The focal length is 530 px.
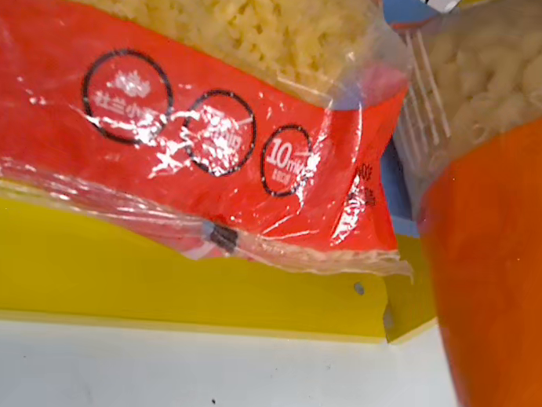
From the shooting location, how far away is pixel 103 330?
0.292 m

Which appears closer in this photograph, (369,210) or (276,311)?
(369,210)

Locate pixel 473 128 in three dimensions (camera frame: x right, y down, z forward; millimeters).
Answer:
(77, -26, 198)

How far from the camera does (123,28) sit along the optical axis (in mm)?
139

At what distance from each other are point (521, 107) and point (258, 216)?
0.350ft

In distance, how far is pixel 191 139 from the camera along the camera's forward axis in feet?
0.474

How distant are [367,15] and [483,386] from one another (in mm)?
133

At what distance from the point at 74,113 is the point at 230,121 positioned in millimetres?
41

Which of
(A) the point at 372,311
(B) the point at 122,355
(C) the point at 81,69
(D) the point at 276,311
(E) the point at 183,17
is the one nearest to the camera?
(C) the point at 81,69

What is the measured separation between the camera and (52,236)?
0.961 feet

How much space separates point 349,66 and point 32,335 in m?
0.203

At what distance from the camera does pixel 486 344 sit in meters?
0.171

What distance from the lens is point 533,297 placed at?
164 millimetres

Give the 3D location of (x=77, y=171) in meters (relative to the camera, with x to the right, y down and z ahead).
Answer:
(-0.048, -0.007, 0.134)

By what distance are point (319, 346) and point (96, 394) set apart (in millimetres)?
156

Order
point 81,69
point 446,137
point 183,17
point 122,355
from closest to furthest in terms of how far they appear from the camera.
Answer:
point 81,69 < point 183,17 < point 446,137 < point 122,355

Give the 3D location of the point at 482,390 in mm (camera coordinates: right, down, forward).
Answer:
(70, 57, 169)

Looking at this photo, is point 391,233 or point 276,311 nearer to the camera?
point 391,233

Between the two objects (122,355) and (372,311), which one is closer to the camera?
(122,355)

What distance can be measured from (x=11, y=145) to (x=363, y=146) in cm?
10.6

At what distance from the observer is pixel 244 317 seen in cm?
33.4

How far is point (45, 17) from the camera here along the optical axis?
13.1cm

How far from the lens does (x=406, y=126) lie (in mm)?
222
